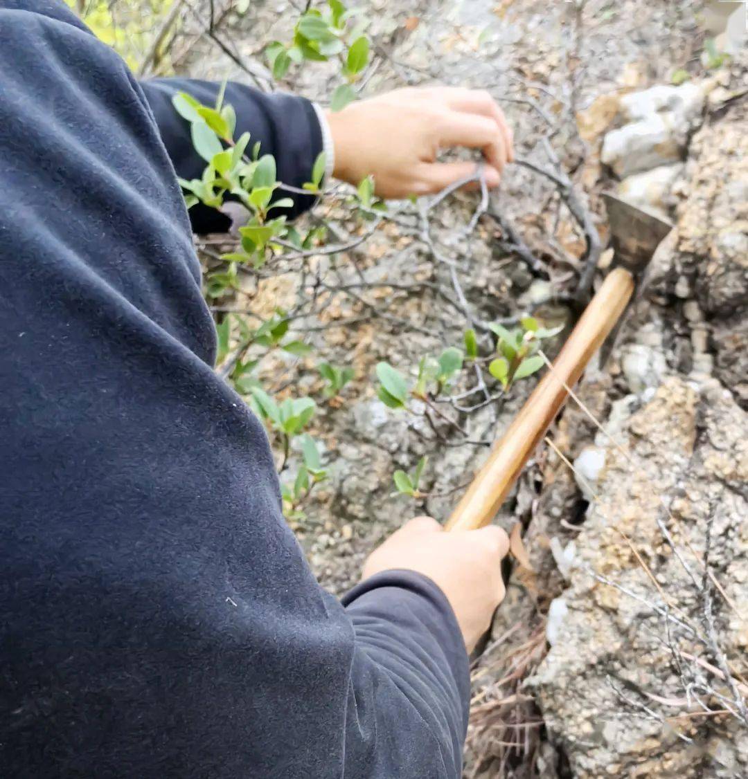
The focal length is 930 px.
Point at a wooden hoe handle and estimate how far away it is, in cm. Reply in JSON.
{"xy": [541, 406], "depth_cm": 86.9}
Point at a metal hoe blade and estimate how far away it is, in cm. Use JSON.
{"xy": [631, 250], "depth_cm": 91.4}
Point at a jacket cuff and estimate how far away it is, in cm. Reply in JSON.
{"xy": [431, 618], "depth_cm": 67.9}
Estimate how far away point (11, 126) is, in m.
0.488
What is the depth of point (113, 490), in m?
0.483
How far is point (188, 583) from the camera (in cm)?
49.4
